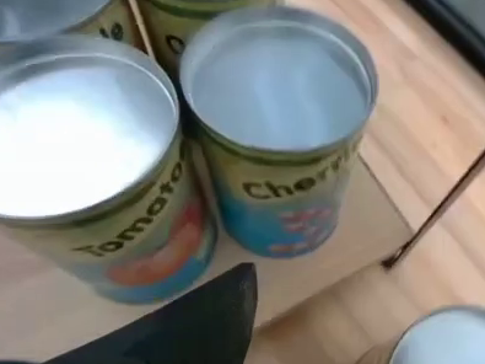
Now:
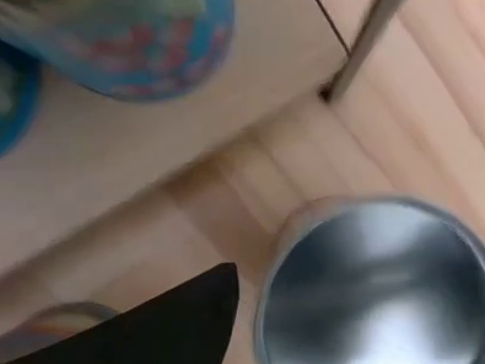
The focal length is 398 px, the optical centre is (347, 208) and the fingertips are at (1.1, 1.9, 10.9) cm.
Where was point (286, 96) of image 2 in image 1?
[370, 259]
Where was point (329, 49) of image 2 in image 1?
[395, 231]
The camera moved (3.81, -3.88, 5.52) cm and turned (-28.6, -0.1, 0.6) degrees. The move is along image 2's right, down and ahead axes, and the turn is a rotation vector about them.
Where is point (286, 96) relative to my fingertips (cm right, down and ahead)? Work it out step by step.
Same point in image 1: (370, 259)
Lens distortion: small
Without the rotation = (370, 259) rotated by (28.6, 0.1, -0.6) degrees = (372, 53)
Parallax in x = 372 - 286 = 86 px
Pixels from centre = 372 - 347 = 25 px
Depth = (focal length * move right - pixels from centre * move ahead) / parallax = (398 * 3.81 - 25 * 5.52) / 86 = (1516.38 - 138) / 86 = 1378.38 / 86 = 16.0 cm
Right of the camera = (x - centre x) * depth / focal length = (286 - 347) * 16.0 / 398 = -2.5 cm
Down from the camera = (y - centre y) * depth / focal length = (96 - 208) * 16.0 / 398 = -4.5 cm
Offset = (right, down, depth) - fingertips = (-2.5, -4.5, 16.0) - (1.1, 1.9, 10.9) = (-3.6, -6.4, 5.1) cm
Is that point where the fingertips would close? no
